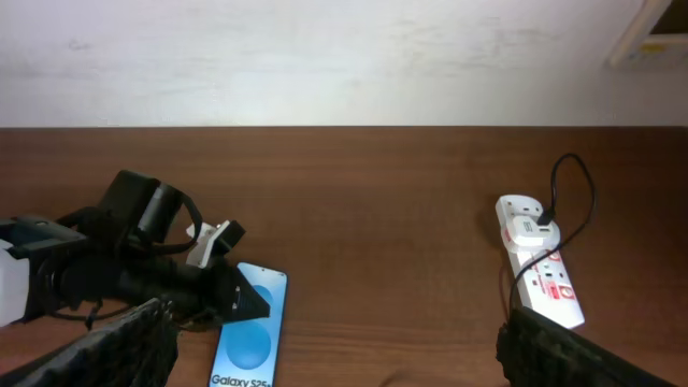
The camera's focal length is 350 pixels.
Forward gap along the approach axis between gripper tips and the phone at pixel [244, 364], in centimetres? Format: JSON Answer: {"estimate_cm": 21.7}
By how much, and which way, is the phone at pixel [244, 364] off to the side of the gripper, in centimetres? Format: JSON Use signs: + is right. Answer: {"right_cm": -11.6}
